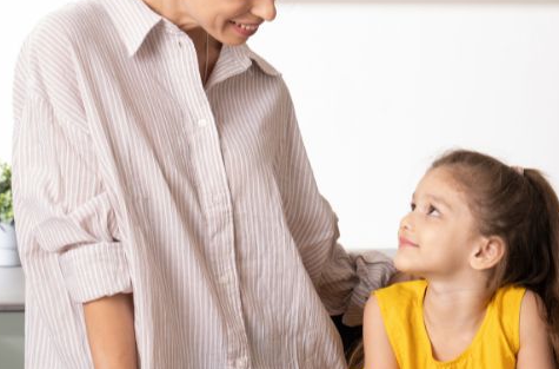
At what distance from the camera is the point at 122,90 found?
178 cm

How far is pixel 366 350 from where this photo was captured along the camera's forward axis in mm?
1936

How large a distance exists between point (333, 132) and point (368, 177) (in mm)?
141

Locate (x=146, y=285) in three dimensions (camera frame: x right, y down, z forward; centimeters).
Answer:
(-17, 13, 173)

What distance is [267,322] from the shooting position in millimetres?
1885

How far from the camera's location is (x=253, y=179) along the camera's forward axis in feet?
6.14

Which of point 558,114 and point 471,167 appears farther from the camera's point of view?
point 558,114

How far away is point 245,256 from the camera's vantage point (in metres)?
1.87

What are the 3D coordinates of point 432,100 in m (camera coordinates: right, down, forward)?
(0.38, -0.21, 3.34)

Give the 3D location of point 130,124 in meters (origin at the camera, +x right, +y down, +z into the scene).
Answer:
(-0.19, -0.08, 1.77)

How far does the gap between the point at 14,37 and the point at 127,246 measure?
164 centimetres

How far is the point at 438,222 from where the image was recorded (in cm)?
197

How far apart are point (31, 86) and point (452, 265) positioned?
25.5 inches

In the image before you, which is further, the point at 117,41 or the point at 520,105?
the point at 520,105

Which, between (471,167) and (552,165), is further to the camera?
(552,165)

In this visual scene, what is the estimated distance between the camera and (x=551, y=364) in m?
1.87

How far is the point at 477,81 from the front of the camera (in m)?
3.33

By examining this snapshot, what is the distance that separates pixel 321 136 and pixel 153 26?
1.56 metres

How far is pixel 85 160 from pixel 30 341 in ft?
0.97

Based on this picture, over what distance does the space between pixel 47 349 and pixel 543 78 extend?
183cm

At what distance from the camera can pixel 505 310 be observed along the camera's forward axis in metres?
1.92
